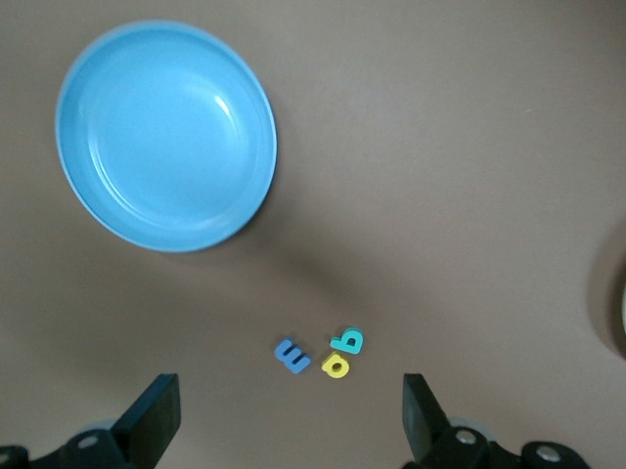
Report the point-to-point distance between the spot at pixel (x=525, y=155) and the blue plate at (x=164, y=135). (Unit: millimetres) Just the number. 339
the camera and the blue plate at (x=164, y=135) more than 200 millimeters apart? (Y/N) Y
Give the 3D distance separating the spot at pixel (x=598, y=438) and the spot at pixel (x=25, y=427). (Unit: millimetres) Just the number. 643
Depth of the spot at pixel (x=235, y=421) from the viewer in millimetres? Just the number. 422
depth of the spot at pixel (x=521, y=150)
(Unit: millimetres) Just the number. 354
